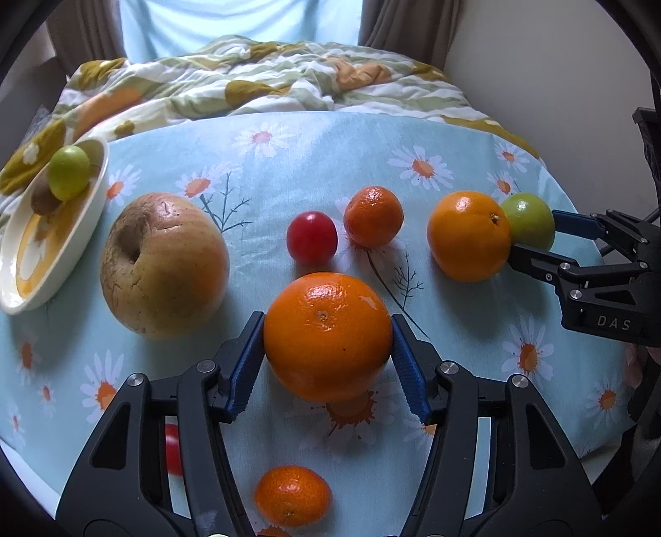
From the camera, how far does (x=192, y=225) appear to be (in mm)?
95

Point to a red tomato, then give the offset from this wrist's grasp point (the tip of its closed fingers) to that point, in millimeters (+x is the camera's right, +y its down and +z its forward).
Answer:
(312, 238), offset (-8, -42, 2)

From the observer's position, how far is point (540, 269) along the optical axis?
11.7 centimetres

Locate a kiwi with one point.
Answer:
(41, 198)

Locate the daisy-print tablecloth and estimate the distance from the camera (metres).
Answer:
(331, 157), 0.201 metres

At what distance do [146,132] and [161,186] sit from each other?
0.12 metres

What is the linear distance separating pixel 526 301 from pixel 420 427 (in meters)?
0.12

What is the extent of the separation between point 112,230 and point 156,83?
0.82 metres

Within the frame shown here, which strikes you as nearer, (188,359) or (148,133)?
(188,359)

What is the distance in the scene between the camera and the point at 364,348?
9.0 cm

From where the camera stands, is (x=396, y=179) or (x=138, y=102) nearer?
(x=396, y=179)

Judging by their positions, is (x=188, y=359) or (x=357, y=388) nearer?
(x=357, y=388)

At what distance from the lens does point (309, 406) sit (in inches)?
4.48

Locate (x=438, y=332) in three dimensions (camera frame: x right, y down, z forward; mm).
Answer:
(66, 48, 138)

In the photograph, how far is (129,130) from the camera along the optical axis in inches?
17.72

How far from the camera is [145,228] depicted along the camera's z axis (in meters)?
0.09

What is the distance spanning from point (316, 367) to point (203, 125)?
25.2cm

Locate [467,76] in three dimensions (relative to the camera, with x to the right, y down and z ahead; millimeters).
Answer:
(607, -773, 797)

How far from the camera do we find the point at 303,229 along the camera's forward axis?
0.13m

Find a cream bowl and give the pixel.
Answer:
(101, 165)

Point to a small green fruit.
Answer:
(69, 172)

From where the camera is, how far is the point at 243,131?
213 millimetres

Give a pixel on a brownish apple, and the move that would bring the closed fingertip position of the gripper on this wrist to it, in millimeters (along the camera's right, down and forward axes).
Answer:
[163, 264], offset (-63, -30, -48)
